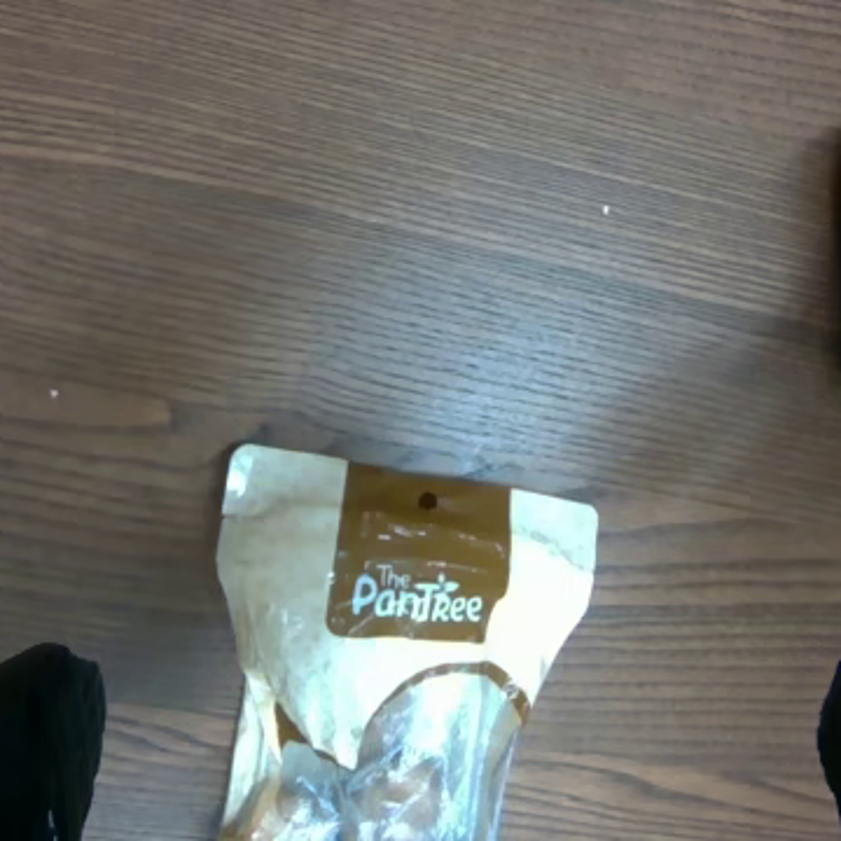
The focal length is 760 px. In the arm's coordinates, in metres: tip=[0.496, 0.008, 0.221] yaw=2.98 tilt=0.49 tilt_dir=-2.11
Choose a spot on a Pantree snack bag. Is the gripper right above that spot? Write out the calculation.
Pantree snack bag: pixel (407, 580)
Going straight down, the gripper lands at: (350, 507)
Error right in the picture ≈ 0.022 m
Error up in the picture ≈ -0.027 m
Picture right, in the arm's axes = (cos(yaw), sin(yaw)) = (cos(2.98), sin(2.98)) = (-0.987, 0.161)
Picture up, in the arm's axes = (-sin(yaw), cos(yaw)) = (-0.161, -0.987)
Move = error right * picture right + error up * picture up = 0.022 * (-0.987, 0.161) + (-0.027) * (-0.161, -0.987) = (-0.017, 0.030) m
Goal = tip + move = (0.496, 0.008) + (-0.017, 0.030) = (0.479, 0.038) m
Length of the move = sqrt((-0.017)^2 + 0.030^2) = 0.034 m
Lined up (within 0.02 m)? 0.034 >= 0.02, so no
